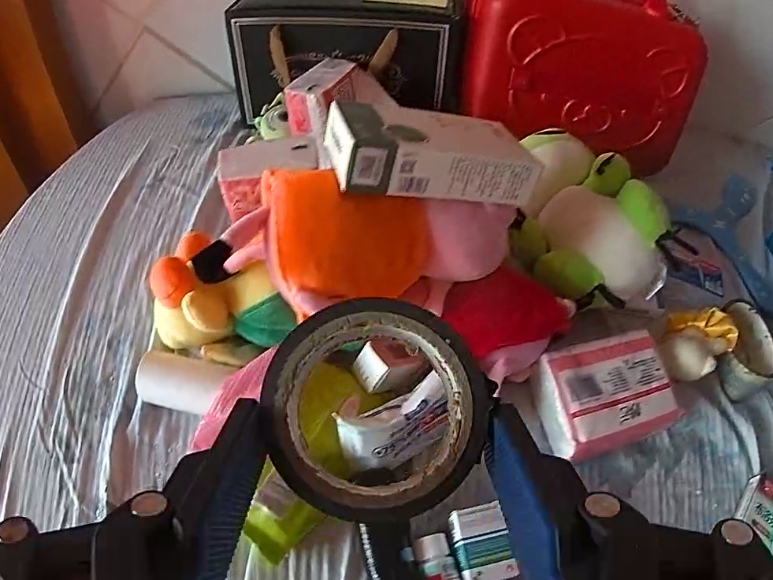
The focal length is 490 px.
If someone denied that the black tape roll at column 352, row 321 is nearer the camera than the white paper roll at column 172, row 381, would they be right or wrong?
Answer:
wrong
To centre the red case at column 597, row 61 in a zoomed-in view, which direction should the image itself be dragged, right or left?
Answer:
left
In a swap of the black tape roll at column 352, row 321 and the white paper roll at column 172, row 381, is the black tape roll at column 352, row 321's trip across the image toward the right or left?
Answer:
left
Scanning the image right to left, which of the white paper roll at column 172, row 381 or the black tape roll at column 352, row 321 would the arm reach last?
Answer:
the white paper roll
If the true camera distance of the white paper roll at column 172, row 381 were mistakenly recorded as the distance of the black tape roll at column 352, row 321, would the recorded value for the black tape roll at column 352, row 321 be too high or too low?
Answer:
too high
